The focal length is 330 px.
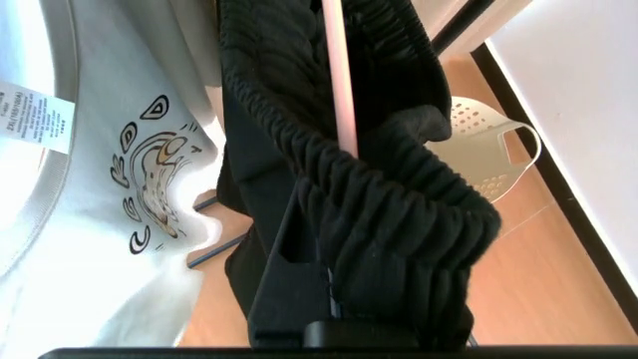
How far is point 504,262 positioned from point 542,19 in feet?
3.056

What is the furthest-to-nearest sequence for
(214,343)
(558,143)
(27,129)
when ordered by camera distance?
1. (558,143)
2. (214,343)
3. (27,129)

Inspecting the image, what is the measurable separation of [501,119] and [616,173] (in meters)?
0.528

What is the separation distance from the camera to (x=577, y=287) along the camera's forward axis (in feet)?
4.484

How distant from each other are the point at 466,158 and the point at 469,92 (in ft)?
1.266

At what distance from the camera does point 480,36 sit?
1.281m

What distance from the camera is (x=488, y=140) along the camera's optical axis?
1.129m

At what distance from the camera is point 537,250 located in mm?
1371

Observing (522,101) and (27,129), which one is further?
(522,101)

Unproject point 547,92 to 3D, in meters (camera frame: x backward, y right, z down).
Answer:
(-1.239, 0.889, -0.328)

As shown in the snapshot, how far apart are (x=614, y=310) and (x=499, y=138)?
994mm

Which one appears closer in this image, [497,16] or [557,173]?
[497,16]

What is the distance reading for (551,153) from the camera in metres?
1.344

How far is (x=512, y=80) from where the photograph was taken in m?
1.338

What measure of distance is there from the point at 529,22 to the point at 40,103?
1.455 m

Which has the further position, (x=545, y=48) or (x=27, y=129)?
(x=545, y=48)

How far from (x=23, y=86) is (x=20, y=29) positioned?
2.8 centimetres

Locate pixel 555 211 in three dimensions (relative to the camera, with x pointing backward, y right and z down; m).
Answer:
(-1.421, 1.057, 0.153)

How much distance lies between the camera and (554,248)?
138.6cm

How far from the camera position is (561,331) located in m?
1.319

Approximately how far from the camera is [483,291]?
4.238ft

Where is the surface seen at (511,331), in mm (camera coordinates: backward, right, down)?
(-1282, 780, 619)

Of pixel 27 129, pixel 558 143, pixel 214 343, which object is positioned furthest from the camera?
pixel 558 143
